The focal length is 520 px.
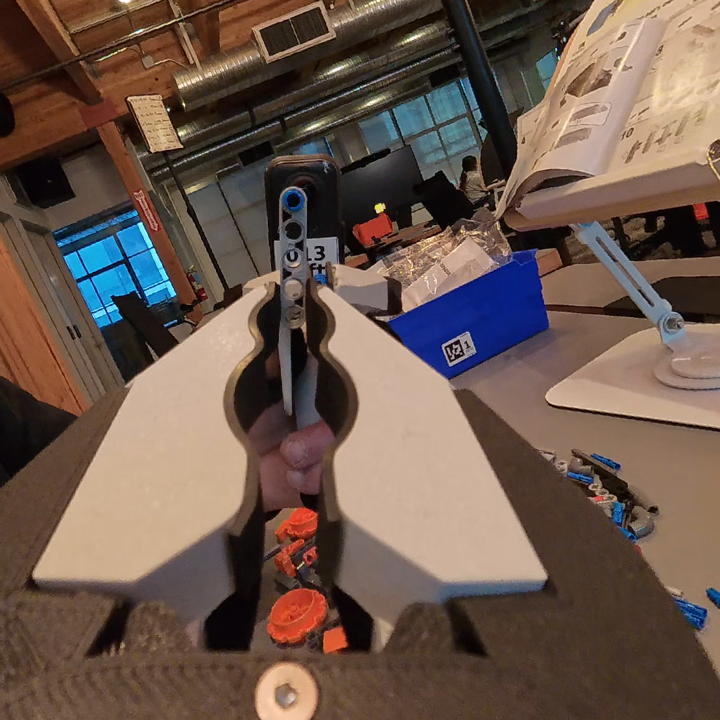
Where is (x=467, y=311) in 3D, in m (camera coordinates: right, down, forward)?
(0.125, -0.060, 0.650)

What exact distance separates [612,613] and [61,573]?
6.6 cm

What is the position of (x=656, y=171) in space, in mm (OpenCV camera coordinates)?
(178, -117, 342)

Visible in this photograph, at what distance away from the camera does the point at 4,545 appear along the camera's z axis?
0.206ft

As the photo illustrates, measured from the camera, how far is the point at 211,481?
0.075 m

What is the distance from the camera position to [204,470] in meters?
0.076

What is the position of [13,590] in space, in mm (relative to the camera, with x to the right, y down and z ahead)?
(-41, 27, 59)

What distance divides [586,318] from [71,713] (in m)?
0.715

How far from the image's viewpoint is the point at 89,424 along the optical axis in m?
0.081

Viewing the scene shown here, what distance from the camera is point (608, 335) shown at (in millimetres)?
614

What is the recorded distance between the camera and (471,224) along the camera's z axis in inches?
30.26

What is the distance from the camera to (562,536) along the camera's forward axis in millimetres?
74

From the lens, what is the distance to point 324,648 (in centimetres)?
31.3

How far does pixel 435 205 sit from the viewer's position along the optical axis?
2.943 meters
